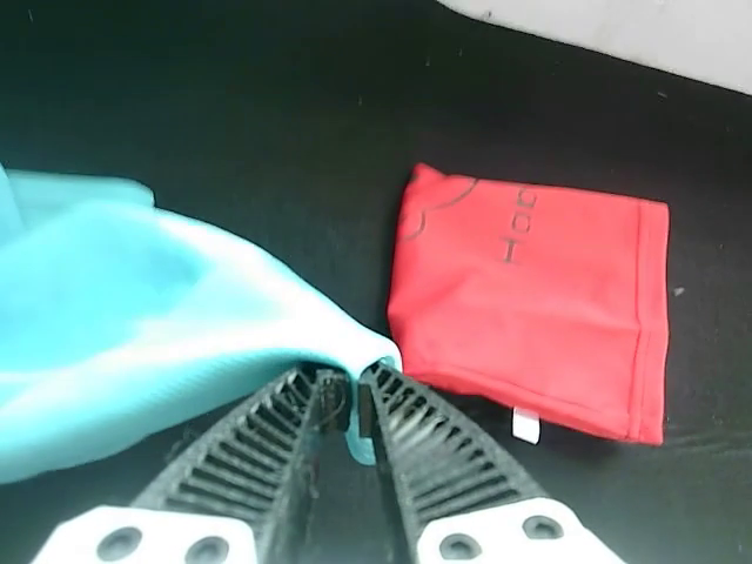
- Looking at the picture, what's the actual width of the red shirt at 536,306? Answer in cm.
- Approx. 15.5 centimeters
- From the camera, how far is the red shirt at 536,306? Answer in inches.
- Approx. 11.4 inches
